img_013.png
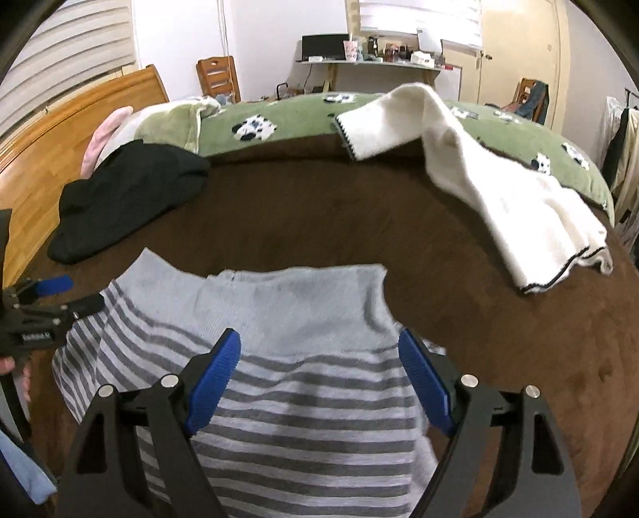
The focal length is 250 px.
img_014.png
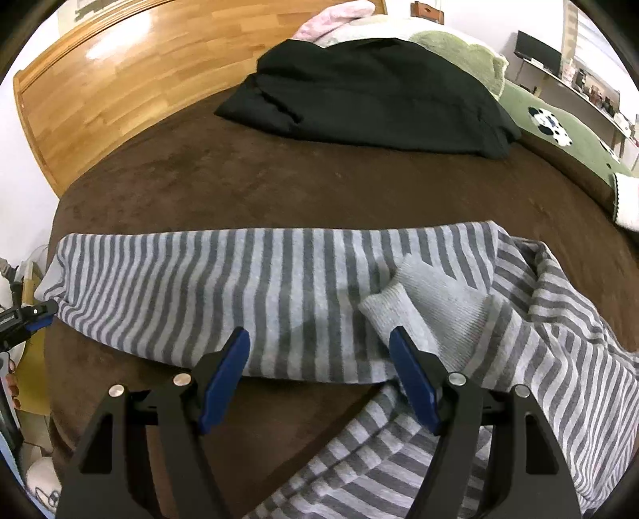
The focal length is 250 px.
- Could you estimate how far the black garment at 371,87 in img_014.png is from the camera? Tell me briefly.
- Approximately 374 mm.
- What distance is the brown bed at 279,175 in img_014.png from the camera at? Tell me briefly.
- 303 mm, roughly.
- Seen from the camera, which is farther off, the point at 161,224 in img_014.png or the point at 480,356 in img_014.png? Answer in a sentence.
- The point at 161,224 in img_014.png is the more distant one.
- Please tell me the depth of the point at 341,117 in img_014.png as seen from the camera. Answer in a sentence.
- The point at 341,117 in img_014.png sits about 346 mm away.
